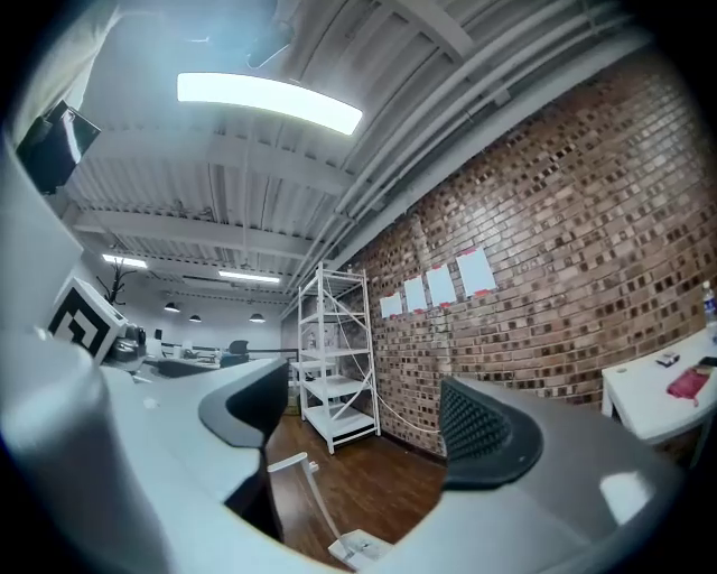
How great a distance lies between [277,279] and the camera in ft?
10.675

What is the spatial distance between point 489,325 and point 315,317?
155.7 cm

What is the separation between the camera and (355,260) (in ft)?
8.067

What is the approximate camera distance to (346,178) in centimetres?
175.9

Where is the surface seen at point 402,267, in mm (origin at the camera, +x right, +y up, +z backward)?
(431, 144, -1639)

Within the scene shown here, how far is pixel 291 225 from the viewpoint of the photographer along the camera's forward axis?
104.68 inches

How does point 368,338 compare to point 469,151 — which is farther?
point 368,338

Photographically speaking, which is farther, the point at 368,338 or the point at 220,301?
the point at 220,301

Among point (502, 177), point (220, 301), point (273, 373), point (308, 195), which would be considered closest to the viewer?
point (273, 373)

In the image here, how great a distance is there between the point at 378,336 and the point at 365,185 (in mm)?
1789

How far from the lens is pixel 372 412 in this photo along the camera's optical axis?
169.4 cm

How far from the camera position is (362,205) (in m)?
1.847

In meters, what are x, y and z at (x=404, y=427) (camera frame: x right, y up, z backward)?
(0.435, -1.388, -1.287)

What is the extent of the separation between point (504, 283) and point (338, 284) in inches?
70.52

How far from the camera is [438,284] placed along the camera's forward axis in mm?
1272

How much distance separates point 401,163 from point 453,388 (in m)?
1.704

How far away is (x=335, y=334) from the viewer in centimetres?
275.6

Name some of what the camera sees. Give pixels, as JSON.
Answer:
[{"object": "dustpan", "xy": [362, 549]}]
